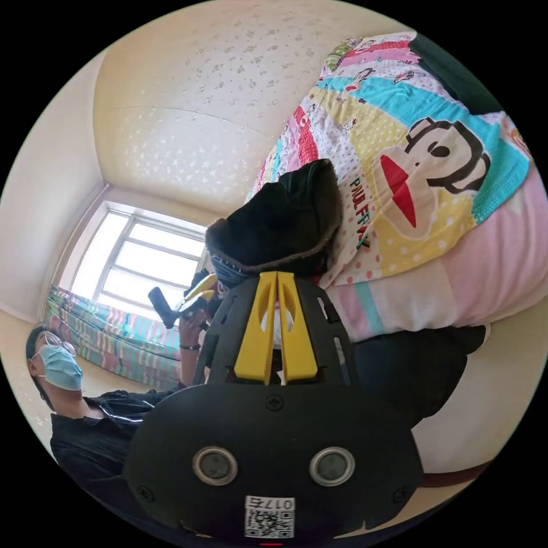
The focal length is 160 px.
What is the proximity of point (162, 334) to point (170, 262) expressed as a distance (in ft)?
3.876

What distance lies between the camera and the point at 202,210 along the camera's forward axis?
2.468m

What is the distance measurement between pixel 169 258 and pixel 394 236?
2.775 meters

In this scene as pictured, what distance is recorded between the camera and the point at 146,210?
201.3cm

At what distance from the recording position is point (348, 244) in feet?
0.815

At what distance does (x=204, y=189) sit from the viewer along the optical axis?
210.7 cm

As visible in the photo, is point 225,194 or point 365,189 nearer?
point 365,189

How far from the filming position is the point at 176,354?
4.766ft

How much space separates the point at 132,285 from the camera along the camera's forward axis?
1.832m

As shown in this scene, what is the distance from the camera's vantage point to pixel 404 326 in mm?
159

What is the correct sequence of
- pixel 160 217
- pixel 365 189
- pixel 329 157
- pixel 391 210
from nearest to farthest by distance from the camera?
pixel 391 210 → pixel 365 189 → pixel 329 157 → pixel 160 217

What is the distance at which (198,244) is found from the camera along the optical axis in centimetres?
256.4

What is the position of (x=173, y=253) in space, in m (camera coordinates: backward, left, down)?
(-2.273, 1.622, -0.430)

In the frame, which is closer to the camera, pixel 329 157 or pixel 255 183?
pixel 329 157

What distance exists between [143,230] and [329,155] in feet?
10.027

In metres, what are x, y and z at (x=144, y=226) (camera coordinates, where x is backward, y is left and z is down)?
(-2.192, 2.294, -0.946)

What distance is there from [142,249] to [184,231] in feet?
2.528

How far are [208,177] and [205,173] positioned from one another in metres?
0.076

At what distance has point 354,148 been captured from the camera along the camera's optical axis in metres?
0.289

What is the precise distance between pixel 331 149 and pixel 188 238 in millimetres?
2723

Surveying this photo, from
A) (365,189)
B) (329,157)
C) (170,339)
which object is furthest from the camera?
(170,339)

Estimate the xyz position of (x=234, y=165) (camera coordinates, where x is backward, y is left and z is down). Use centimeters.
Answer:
(-177.3, 51.1, -150.8)
